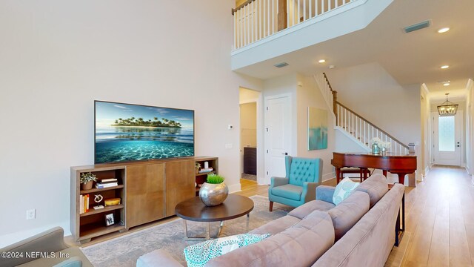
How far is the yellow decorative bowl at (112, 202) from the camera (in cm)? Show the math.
Edge pixels: (104, 203), (120, 201)
Physical span ~ 22.9 cm
Apparent span = sqrt((120 - 104)**2 + (203 - 201)**2) = 16 px
Focal length ~ 230 px
Depth = focal length * physical span / apparent span = 230 * 22.9 / 16 = 329.2 cm
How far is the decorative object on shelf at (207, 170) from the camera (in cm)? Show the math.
Edge pixels: (198, 171), (213, 169)
Physical span ~ 27.4 cm
Apparent span = sqrt((213 - 198)**2 + (171 - 169)**2) = 15 px
Depth = focal length * physical span / apparent span = 230 * 27.4 / 15 = 420.1 cm
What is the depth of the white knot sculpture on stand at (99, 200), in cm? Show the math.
Edge pixels: (98, 194), (98, 209)
Physical span ~ 20.8 cm
Apparent span = 209 - 194 = 15 px
Depth = focal length * physical span / apparent span = 230 * 20.8 / 15 = 318.9 cm
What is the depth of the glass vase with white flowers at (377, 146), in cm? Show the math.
Edge pixels: (376, 137), (376, 154)
Physical span ~ 39.1 cm
Apparent span = 154 - 137 = 17 px
Depth = focal length * physical span / apparent span = 230 * 39.1 / 17 = 529.0 cm
